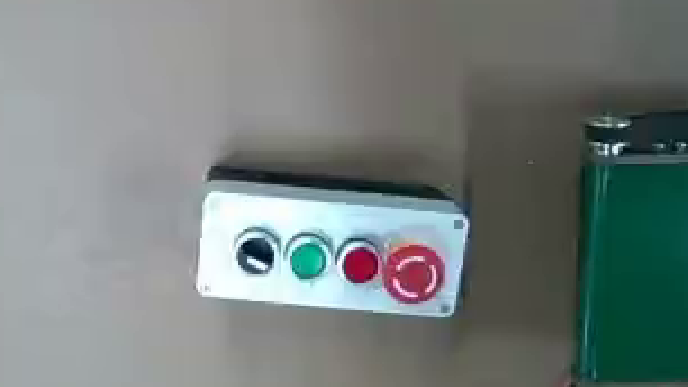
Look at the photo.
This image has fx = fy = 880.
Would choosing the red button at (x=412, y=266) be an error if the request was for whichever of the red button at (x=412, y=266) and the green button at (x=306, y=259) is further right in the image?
no

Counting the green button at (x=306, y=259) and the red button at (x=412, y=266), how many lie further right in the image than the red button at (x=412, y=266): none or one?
none

